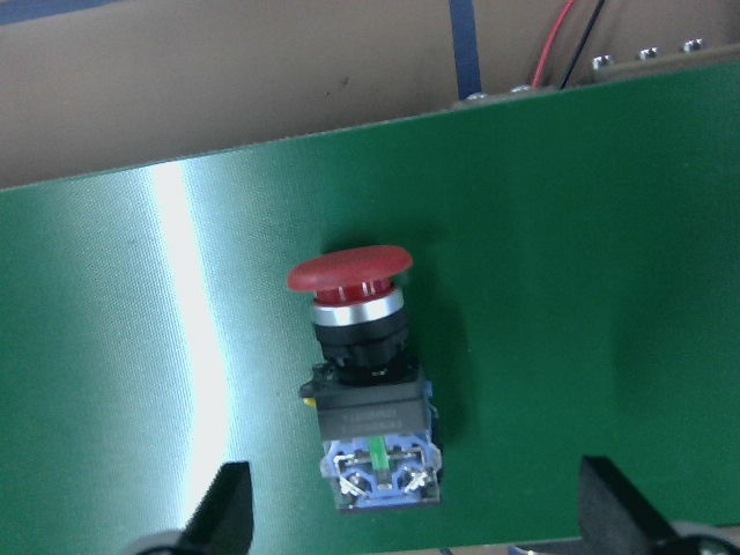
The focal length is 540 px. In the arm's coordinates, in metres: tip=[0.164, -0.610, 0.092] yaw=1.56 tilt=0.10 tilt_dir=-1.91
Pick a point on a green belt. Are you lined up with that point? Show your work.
Green belt: pixel (578, 230)
Going straight down, the gripper lands at: (412, 458)
Gap right in the picture ≈ 0.056 m
Gap up in the picture ≈ 0.070 m
Picture right, in the arm's axes = (cos(yaw), sin(yaw)) = (cos(1.56), sin(1.56)) = (0.011, 1.000)
Picture up, in the arm's axes = (-sin(yaw), cos(yaw)) = (-1.000, 0.011)
Move = gap right × picture right + gap up × picture up = 0.056 × (0.011, 1.000) + 0.070 × (-1.000, 0.011) = (-0.069, 0.057) m
New position = tip + move = (0.164, -0.610) + (-0.069, 0.057) = (0.095, -0.553) m
Distance to move = √((-0.069)² + 0.057²) = 0.089 m
Lined up (within 0.02 m)? 0.089 ≥ 0.02, so no
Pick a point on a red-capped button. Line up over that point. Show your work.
Red-capped button: pixel (364, 389)
Going straight down, the gripper lands at: (412, 458)
Gap right in the picture ≈ -0.014 m
Gap up in the picture ≈ 0.023 m
Picture right, in the arm's axes = (cos(yaw), sin(yaw)) = (cos(1.56), sin(1.56)) = (0.011, 1.000)
Picture up, in the arm's axes = (-sin(yaw), cos(yaw)) = (-1.000, 0.011)
Move = gap right × picture right + gap up × picture up = -0.014 × (0.011, 1.000) + 0.023 × (-1.000, 0.011) = (-0.023, -0.014) m
New position = tip + move = (0.164, -0.610) + (-0.023, -0.014) = (0.141, -0.624) m
Distance to move = √((-0.023)² + (-0.014)²) = 0.027 m
Lined up already (within 0.02 m)? 0.027 ≥ 0.02, so no
